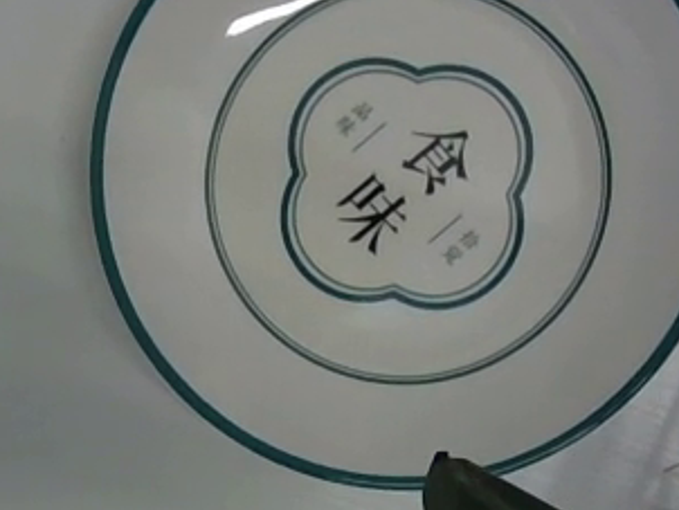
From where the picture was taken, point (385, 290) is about 30.2 centimeters away.
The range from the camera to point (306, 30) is 30.3 centimeters.
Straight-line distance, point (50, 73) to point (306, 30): 8.7 centimeters.
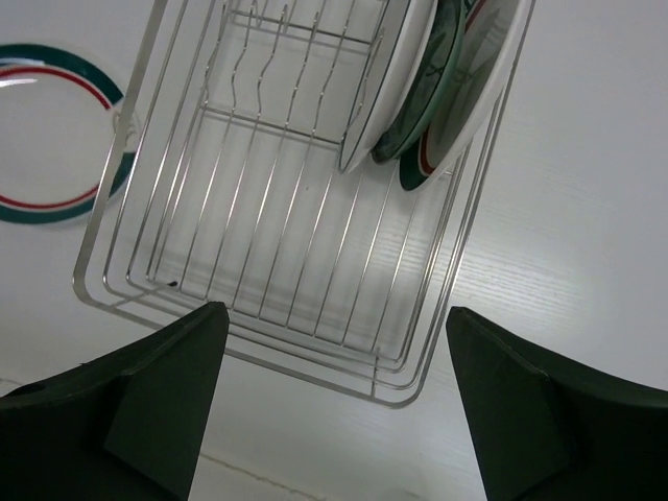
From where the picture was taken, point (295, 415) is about 43.4 centimeters away.
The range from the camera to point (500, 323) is 41.6 centimeters.
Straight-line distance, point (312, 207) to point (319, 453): 26.0 centimeters.
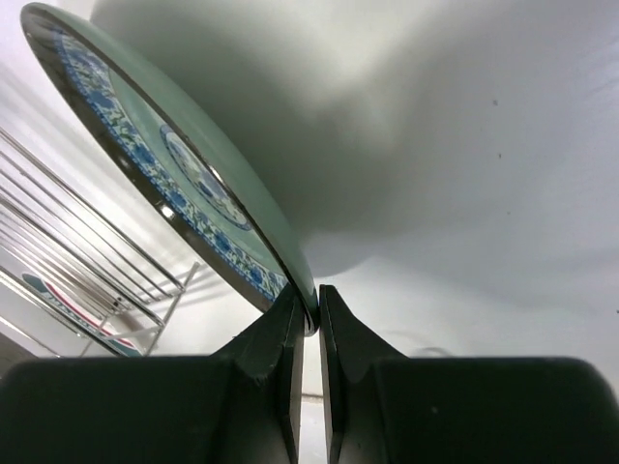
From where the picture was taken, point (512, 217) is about 12.2 centimeters away.
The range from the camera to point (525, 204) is 11.7 centimeters.
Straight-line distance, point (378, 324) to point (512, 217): 10.6 centimeters.
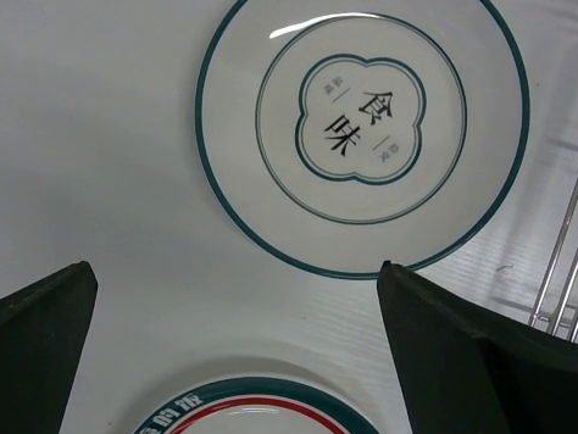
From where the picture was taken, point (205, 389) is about 29.8 centimeters away.
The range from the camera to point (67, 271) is 13.2 centimeters.
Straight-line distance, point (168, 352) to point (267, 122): 16.4 centimeters.
